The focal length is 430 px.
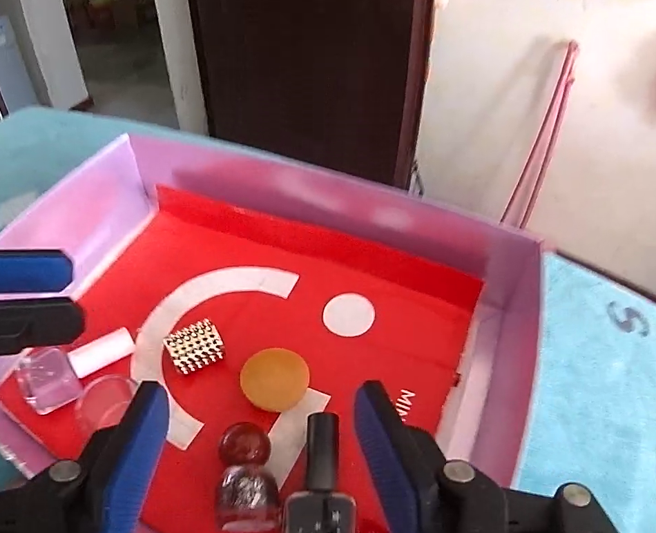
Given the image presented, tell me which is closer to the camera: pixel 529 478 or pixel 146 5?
pixel 529 478

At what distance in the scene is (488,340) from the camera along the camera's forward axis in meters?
0.253

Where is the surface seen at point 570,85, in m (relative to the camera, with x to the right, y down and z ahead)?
(0.646, -0.461, 0.895)

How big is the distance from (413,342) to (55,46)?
7.955 feet

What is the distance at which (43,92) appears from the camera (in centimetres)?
181.3

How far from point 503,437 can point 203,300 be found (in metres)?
0.200

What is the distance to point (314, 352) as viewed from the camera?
0.248 meters

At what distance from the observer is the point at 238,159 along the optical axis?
27.5cm

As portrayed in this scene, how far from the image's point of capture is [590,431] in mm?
215

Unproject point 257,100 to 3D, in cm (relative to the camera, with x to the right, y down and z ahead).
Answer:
(-20.0, -50.4, 119.8)

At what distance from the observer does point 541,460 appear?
0.668 feet

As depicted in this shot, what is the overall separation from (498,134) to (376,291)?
103.8 centimetres

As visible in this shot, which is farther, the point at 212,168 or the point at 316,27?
the point at 316,27

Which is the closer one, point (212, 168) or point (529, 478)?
point (529, 478)

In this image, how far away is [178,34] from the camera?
1278 millimetres

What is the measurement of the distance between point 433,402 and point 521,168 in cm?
111.5

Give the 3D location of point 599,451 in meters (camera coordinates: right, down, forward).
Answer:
(0.174, 0.109, 0.204)

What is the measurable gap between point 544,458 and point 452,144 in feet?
3.750

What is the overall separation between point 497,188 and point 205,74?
101.8 cm

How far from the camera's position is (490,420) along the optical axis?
0.202m

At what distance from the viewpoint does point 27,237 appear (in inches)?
9.26

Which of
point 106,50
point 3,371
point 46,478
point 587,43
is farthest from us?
point 106,50

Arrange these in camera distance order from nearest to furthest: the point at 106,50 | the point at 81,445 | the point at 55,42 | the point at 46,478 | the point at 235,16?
the point at 46,478
the point at 81,445
the point at 235,16
the point at 55,42
the point at 106,50
